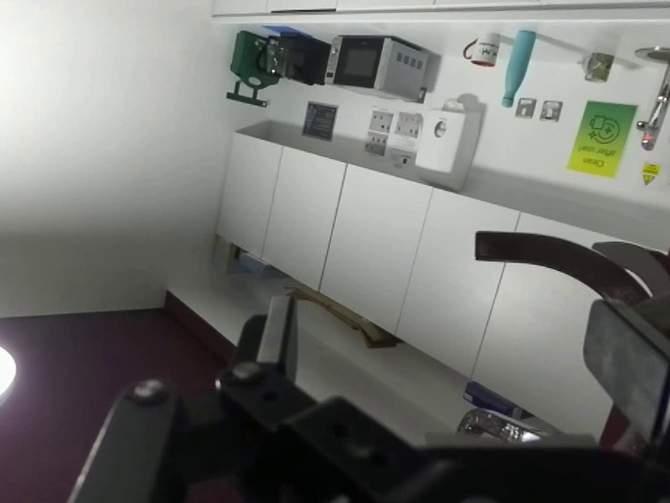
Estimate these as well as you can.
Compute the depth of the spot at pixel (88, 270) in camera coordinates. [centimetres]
It's 331.7cm away.
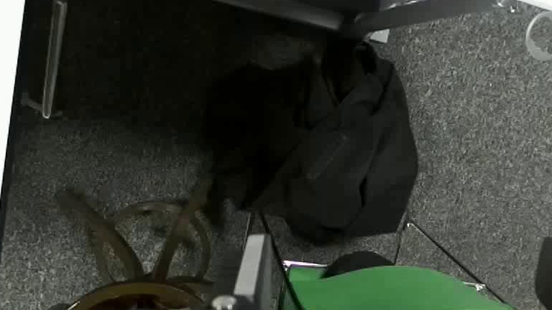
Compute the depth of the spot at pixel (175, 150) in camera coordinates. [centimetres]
It's 133.4cm away.
